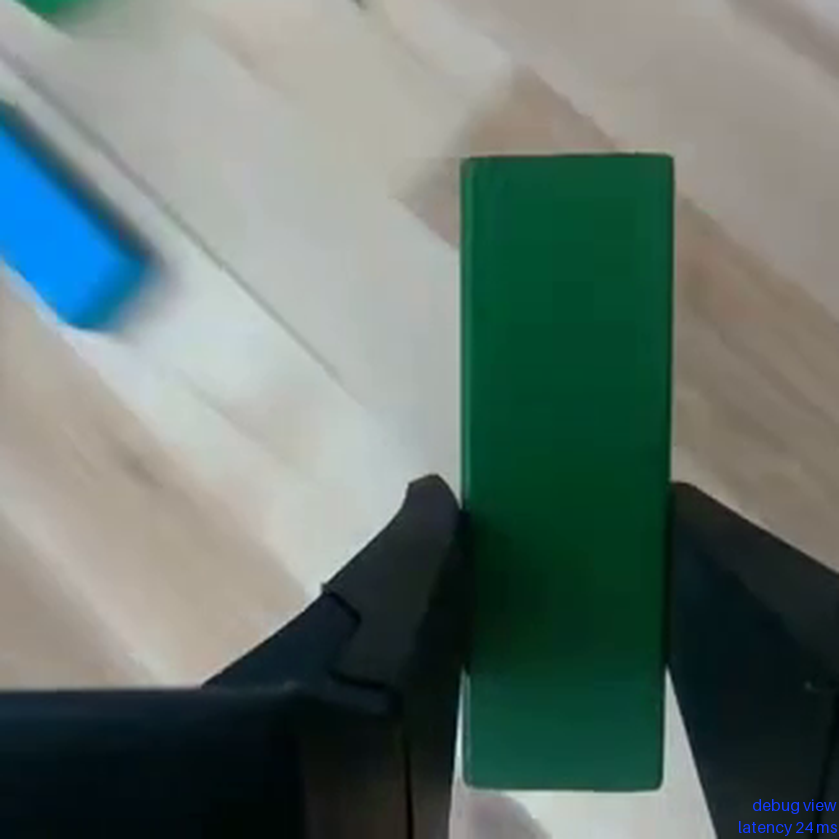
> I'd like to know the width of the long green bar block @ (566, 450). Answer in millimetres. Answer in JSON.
{"value_mm": 24}
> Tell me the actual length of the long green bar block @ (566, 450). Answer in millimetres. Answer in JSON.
{"value_mm": 74}
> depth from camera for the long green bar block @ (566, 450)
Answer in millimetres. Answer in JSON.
{"value_mm": 97}
